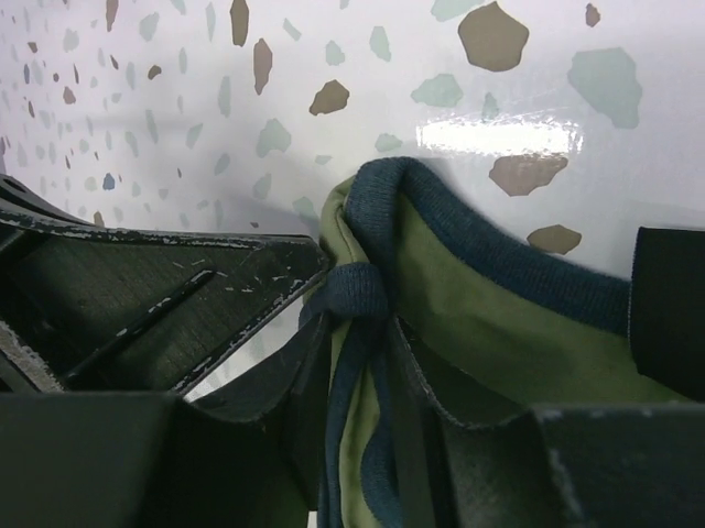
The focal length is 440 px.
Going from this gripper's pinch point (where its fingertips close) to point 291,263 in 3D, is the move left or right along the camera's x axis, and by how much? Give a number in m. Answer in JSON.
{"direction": "left", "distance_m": 0.021}

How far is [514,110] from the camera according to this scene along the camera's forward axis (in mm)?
119

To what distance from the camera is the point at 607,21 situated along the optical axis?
0.10m

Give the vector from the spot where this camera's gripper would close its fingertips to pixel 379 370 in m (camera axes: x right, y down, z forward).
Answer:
(0.008, 0.018, 0.006)

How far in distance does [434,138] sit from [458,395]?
0.09 m

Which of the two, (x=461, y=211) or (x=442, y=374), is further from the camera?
(x=461, y=211)

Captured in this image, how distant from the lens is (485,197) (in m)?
0.13

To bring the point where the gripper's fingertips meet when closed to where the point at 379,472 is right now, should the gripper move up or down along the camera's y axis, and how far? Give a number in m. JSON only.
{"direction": "down", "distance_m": 0.056}

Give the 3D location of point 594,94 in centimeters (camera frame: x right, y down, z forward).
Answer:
(5.8, -4.4, 10.6)

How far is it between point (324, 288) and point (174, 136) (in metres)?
0.14

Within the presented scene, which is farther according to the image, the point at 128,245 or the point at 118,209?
the point at 118,209

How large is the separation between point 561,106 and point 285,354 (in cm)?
9.4

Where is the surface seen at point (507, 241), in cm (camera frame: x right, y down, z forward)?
(4.2, -0.8, 12.5)

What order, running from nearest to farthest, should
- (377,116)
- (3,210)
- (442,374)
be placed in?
(442,374)
(3,210)
(377,116)

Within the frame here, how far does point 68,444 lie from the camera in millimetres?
31

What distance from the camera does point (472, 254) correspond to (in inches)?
5.10

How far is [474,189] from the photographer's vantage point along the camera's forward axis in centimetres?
13.1

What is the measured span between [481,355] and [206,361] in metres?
0.08

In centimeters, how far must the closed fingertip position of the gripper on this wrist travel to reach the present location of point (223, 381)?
13.2

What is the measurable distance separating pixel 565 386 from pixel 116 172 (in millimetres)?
281

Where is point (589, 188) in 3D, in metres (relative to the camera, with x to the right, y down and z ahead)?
(0.059, -0.021, 0.111)

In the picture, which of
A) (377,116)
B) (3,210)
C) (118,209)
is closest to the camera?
(3,210)

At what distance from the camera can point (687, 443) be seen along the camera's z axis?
0.03 metres

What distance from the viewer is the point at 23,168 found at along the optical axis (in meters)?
0.39

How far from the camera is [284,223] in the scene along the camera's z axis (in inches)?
7.34

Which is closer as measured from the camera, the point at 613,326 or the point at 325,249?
the point at 613,326

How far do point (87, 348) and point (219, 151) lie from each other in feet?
0.37
